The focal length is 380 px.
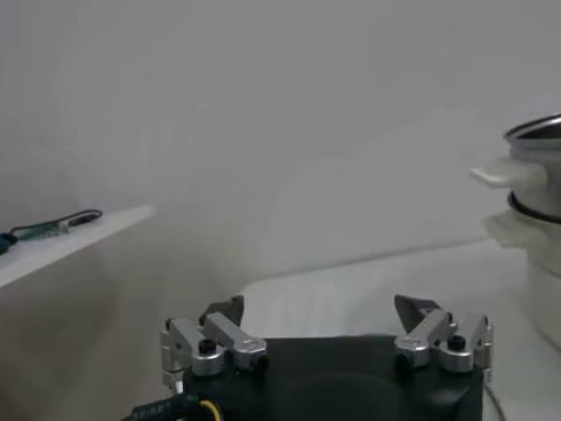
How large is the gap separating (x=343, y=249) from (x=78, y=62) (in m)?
0.633

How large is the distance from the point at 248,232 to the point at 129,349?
0.419m

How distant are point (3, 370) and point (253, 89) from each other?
942 mm

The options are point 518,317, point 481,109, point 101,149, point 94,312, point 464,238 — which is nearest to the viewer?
point 518,317

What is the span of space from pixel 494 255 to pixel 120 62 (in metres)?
0.765

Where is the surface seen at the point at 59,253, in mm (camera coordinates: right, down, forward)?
(-276, 54, 483)

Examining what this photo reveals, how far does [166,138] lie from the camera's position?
753 millimetres

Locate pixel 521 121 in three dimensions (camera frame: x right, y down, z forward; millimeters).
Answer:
(426, -156, 637)

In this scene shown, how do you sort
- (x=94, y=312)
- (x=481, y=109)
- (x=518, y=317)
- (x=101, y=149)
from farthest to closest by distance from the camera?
(x=94, y=312)
(x=101, y=149)
(x=481, y=109)
(x=518, y=317)

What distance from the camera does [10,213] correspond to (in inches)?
33.60

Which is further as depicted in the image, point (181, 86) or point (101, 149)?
point (101, 149)

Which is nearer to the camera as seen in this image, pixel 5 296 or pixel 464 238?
pixel 464 238

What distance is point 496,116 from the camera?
641mm

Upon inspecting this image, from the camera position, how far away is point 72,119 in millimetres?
777

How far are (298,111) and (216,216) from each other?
0.875 ft

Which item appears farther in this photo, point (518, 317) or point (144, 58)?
point (144, 58)

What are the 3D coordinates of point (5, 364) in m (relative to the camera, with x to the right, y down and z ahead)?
(-0.692, 0.386, 0.971)

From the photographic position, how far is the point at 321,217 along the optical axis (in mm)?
736

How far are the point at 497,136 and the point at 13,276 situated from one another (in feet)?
2.430

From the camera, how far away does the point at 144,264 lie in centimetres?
83.0

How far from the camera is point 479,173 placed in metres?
0.371

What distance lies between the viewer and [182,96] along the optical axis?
0.727m

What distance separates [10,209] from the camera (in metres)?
0.852
